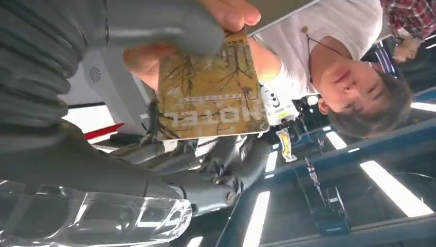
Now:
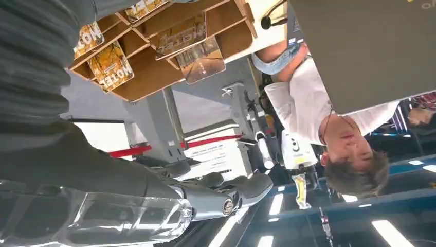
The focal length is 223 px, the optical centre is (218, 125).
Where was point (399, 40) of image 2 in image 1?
out of view
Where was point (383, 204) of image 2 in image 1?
[370, 146]
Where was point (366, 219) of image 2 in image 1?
[355, 163]
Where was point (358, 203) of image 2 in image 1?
[347, 149]
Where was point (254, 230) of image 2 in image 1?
[252, 189]
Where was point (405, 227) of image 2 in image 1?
[390, 164]
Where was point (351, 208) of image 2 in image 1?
[342, 154]
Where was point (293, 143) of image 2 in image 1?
[273, 98]
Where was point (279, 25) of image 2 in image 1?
out of view
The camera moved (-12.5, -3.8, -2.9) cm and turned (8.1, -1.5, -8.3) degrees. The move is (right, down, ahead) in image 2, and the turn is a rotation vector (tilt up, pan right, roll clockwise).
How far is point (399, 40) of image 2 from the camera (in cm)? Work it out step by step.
Match in image 1: out of view, so can't triangulate
Depth ≈ 29.5 cm
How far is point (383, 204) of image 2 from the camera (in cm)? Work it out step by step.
Match in image 1: (370, 146)
Lens distortion: small
Corrected for the turn = (370, 146) rotated by (-8.1, 1.5, 8.3) degrees = (376, 203)
Parallax in x = 376 - 383 = -7 px, too small to triangulate
Depth ≈ 365.8 cm
